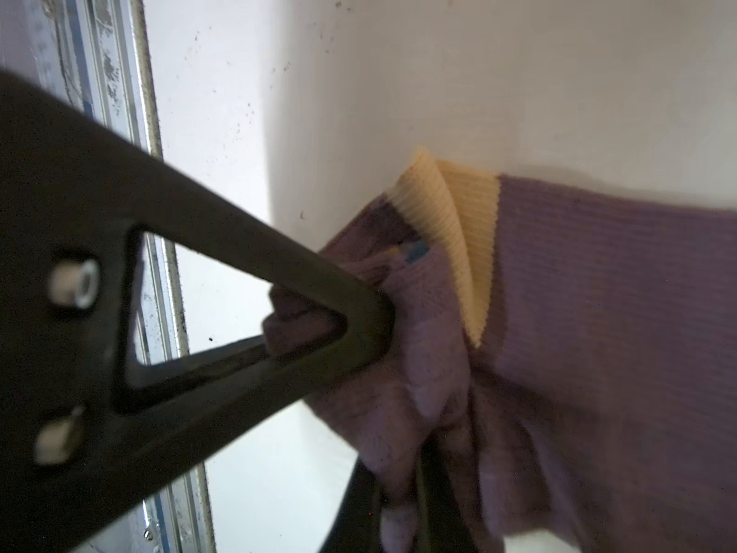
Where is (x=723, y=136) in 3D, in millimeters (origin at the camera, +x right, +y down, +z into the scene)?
(73, -27, 56)

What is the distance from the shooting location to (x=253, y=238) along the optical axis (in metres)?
0.064

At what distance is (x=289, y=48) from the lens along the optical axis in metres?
0.115

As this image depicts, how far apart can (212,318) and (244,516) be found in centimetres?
11.9

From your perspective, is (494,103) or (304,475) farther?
(304,475)

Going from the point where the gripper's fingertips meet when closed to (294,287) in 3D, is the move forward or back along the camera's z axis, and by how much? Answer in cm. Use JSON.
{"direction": "back", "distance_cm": 2.4}

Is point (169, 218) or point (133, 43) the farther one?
point (133, 43)

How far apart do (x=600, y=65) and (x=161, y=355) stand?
257 mm

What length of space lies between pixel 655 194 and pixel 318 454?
156 mm

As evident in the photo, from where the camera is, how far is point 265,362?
0.076 meters

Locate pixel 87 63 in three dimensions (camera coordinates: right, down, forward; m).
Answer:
(-0.163, -0.117, 0.195)

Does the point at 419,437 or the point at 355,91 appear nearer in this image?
the point at 419,437

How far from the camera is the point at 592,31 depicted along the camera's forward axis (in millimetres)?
65

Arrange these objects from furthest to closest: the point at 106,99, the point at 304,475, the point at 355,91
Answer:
the point at 106,99
the point at 304,475
the point at 355,91

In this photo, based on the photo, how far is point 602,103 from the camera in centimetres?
6.7

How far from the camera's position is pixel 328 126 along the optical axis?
0.112m

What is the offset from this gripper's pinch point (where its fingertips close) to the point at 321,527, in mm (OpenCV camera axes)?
(-30, 69, 65)

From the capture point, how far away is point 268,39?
0.120 meters

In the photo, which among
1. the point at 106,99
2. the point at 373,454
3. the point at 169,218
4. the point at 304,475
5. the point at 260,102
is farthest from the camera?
the point at 106,99

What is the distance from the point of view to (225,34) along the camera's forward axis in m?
0.133

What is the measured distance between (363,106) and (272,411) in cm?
8.9

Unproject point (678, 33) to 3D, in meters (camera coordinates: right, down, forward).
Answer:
(0.064, -0.047, 0.057)

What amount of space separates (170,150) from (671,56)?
0.203 m

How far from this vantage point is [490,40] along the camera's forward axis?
0.077 m

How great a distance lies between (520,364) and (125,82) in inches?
9.19

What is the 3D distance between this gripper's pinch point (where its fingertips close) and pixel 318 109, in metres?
0.109

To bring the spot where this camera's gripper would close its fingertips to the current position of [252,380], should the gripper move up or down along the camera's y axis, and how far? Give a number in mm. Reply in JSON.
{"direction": "up", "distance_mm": 27}
